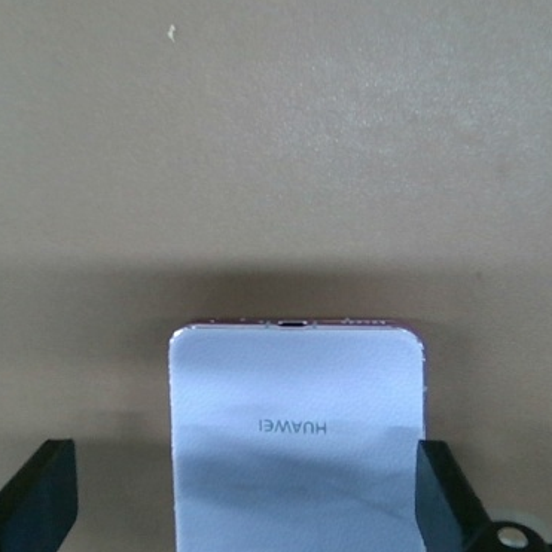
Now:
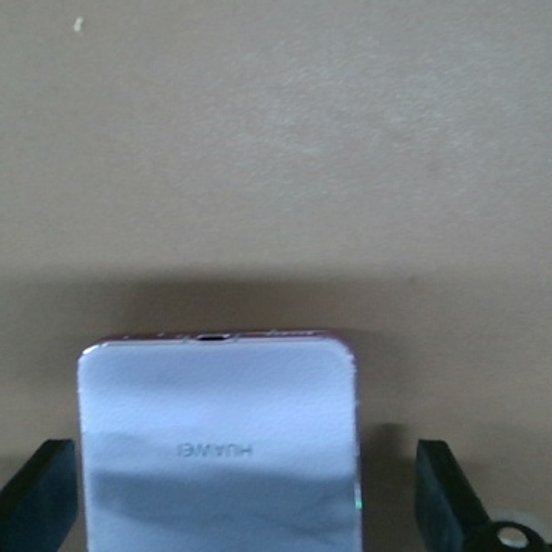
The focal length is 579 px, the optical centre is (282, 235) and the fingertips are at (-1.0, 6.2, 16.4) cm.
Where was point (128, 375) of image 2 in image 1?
[215, 356]
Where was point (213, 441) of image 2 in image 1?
[291, 419]
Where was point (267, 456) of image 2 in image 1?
[340, 434]
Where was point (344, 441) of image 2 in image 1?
[413, 423]
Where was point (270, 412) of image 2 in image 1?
[344, 394]
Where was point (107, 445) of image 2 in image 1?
[194, 419]
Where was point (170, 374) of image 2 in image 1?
[253, 356]
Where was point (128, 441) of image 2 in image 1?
[213, 415]
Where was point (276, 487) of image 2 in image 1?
[348, 463]
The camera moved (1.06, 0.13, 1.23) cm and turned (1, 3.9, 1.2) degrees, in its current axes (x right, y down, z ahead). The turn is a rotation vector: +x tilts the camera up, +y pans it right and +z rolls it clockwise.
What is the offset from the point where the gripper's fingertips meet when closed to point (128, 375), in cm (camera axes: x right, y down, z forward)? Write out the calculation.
In image 1: (215, 356)
Lens distortion: small
Without the rotation = (215, 356) rotated by (-1, -3.9, -1.2) degrees = (177, 370)
Shift in x = 177 - 128 = 49 px
Pixels from centre = 177 - 282 = -105 px
Depth = (focal length × move right - pixels from centre × move ahead) / shift = (579 × 1.06 - (-105) × 1.23) / 49 = (613.74 - (-129.15)) / 49 = 742.89 / 49 = 15.2 cm
Right of the camera = (x - centre x) × depth / focal length = (128 - 282) × 15.2 / 579 = -4.0 cm
Down from the camera = (y - centre y) × depth / focal length = (375 - 235) × 15.2 / 579 = 3.7 cm
From the fingertips = (right, down, depth) - fingertips = (-4.0, 3.7, 15.2) - (-1.0, 6.2, 16.4) = (-3.0, -2.5, -1.2) cm
Would closing now pinch that exact spot? no
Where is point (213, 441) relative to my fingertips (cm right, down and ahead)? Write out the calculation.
In image 1: (291, 419)
Lens distortion: small
Without the rotation = (291, 419) rotated by (-1, -3.9, -1.2) degrees = (255, 431)
Shift in x = 255 - 213 = 42 px
Pixels from centre = 255 - 282 = -27 px
Depth = (focal length × move right - pixels from centre × move ahead) / shift = (579 × 1.06 - (-27) × 1.23) / 42 = (613.74 - (-33.21)) / 42 = 646.95 / 42 = 15.4 cm
Right of the camera = (x - centre x) × depth / focal length = (213 - 282) × 15.4 / 579 = -1.8 cm
Down from the camera = (y - centre y) × depth / focal length = (441 - 235) × 15.4 / 579 = 5.5 cm
From the fingertips = (right, down, depth) - fingertips = (-1.8, 5.5, 15.4) - (-1.0, 6.2, 16.4) = (-0.8, -0.7, -1.0) cm
Would closing now pinch that exact spot? yes
